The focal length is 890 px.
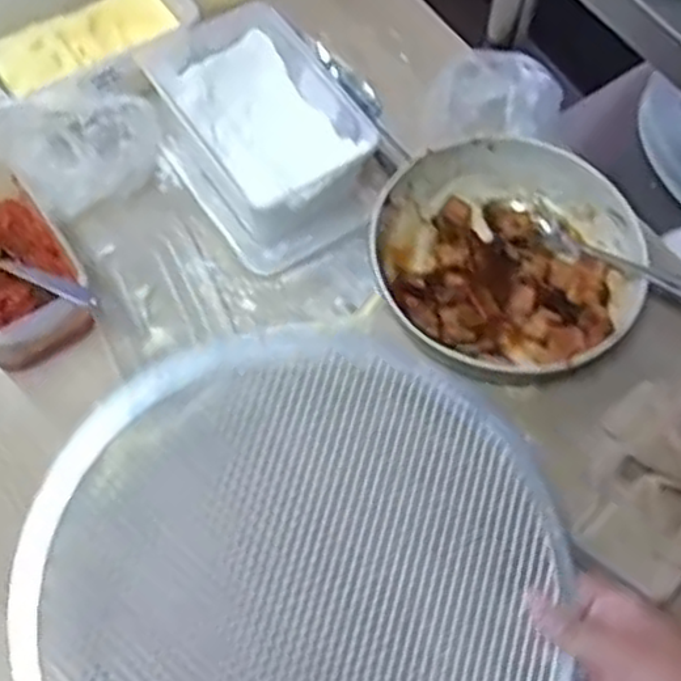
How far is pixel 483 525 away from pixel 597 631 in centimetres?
8.1

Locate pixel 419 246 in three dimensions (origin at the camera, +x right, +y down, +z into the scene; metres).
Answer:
(0.063, -0.074, 0.704)

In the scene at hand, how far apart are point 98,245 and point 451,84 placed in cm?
32.0

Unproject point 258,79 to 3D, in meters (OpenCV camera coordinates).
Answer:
(-0.068, -0.218, 0.737)

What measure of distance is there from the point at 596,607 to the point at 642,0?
1.319ft

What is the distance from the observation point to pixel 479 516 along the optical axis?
1.668ft

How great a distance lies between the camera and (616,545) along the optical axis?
608 mm

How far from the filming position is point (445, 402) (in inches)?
20.69

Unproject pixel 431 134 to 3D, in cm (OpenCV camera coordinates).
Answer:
(7.6, -17.2, 74.3)

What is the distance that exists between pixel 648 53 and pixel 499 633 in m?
0.408

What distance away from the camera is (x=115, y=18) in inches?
29.54

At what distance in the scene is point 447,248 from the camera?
689mm

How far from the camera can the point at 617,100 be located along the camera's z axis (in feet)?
3.130

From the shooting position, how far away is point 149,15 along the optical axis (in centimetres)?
75.2

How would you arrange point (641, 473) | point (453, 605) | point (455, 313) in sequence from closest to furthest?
1. point (453, 605)
2. point (641, 473)
3. point (455, 313)

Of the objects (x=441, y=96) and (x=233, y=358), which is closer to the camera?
(x=233, y=358)

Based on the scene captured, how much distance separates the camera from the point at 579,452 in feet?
2.092

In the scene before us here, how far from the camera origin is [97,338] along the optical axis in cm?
64.8

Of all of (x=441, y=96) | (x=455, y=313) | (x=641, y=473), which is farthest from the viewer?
(x=441, y=96)

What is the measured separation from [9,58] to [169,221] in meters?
0.201

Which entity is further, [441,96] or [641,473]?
[441,96]

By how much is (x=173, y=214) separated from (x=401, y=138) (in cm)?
20.1

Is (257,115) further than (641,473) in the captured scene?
Yes
